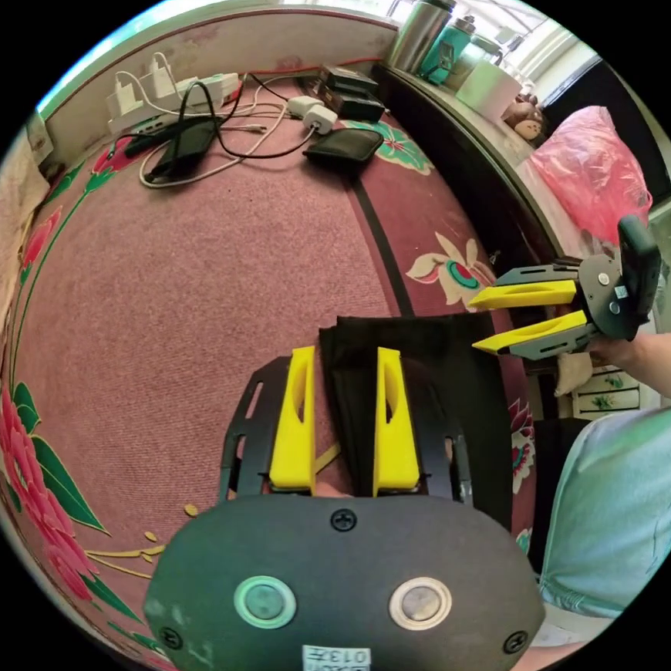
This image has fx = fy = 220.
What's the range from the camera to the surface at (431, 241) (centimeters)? 27.0
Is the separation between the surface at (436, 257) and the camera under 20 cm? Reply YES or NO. NO.
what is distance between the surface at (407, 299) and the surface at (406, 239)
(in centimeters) 8.9
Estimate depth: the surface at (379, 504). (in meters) 0.045
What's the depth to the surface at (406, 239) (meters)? 0.256
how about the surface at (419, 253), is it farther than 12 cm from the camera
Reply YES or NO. YES.
